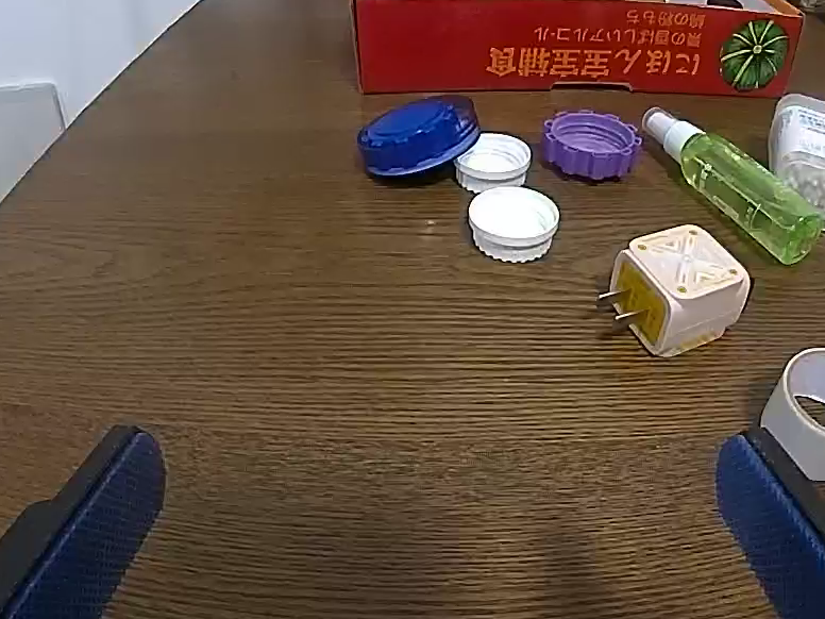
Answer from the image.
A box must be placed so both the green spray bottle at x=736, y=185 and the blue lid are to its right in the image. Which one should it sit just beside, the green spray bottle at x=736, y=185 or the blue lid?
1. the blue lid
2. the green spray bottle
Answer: 1
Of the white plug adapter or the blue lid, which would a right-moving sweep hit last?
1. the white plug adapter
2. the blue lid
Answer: 1
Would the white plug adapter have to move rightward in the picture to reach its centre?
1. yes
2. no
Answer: 2
